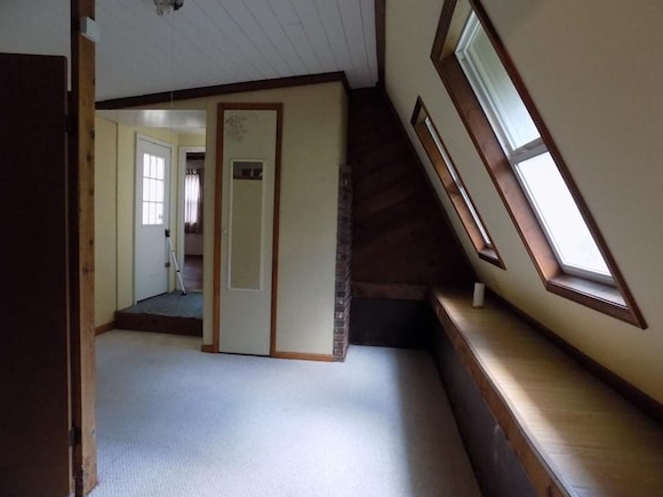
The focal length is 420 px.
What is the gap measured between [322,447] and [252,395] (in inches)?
33.6

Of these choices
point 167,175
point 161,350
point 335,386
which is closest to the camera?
point 335,386

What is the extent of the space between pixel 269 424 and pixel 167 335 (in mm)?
2287

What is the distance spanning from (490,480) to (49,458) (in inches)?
80.5

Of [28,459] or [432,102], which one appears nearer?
[28,459]

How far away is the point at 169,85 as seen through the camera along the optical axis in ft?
12.5

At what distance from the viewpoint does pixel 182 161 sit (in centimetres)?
581

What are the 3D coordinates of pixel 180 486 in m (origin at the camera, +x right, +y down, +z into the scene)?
(-0.75, 1.17, 2.06)

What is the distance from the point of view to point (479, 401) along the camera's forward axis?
233 cm

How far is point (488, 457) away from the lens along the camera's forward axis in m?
2.07

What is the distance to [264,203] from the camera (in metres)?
3.95

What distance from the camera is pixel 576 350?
77.8 inches

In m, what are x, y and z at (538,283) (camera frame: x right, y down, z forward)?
(1.05, 0.18, 2.17)

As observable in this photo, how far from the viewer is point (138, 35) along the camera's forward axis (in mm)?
2741

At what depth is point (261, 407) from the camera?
117 inches

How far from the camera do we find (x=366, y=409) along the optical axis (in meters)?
3.00

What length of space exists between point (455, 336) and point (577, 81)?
6.01ft

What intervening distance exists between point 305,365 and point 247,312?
0.74 meters

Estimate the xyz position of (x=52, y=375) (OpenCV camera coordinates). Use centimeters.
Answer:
(-126, 57, 188)

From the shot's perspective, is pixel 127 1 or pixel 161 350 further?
pixel 161 350

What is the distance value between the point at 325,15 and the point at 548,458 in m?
2.53

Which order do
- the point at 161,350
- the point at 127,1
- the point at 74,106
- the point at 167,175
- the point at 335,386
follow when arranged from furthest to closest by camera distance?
the point at 167,175
the point at 161,350
the point at 335,386
the point at 127,1
the point at 74,106

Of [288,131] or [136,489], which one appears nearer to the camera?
[136,489]
